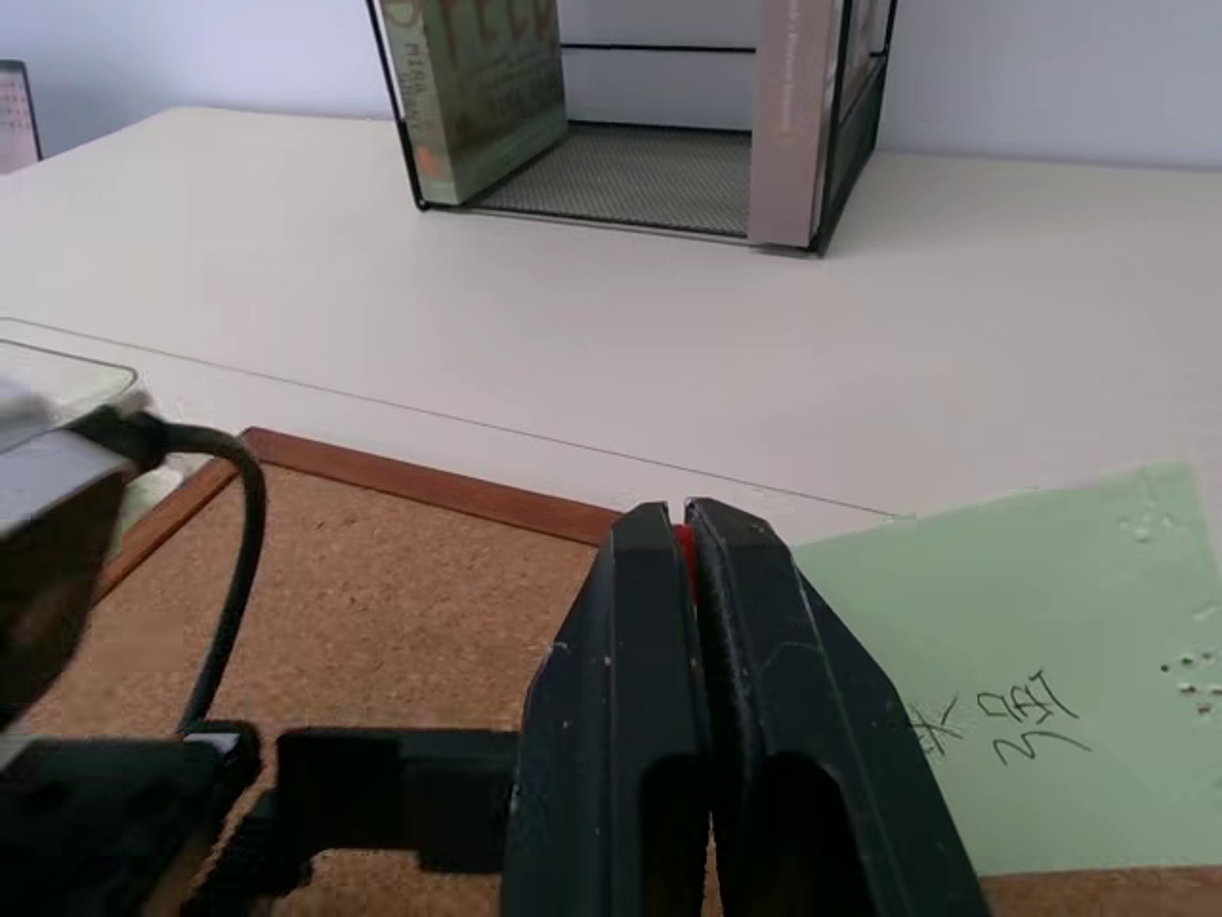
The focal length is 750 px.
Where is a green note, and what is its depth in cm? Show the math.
Location: (1041, 625)
Edge pixels: (993, 502), (1071, 868)
Span in pixels = sqrt((1071 - 993)^2 + (868 - 502)^2) = 374 px
Actual span: about 4.7 cm
Depth = focal length * actual span / span in pixels = 750 * 4.7 / 374 = 9.4 cm
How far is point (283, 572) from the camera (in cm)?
27.5
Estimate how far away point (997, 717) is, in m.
0.096
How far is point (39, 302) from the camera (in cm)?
49.3
